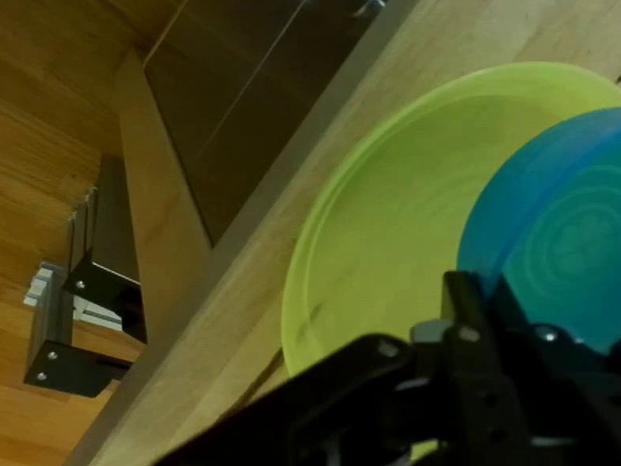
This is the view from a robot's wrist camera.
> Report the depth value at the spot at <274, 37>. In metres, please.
Around 0.426 metres.
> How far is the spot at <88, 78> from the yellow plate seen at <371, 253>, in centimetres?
Around 91.5 centimetres.
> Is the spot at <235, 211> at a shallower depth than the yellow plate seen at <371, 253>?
No.
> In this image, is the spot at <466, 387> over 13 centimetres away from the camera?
No.
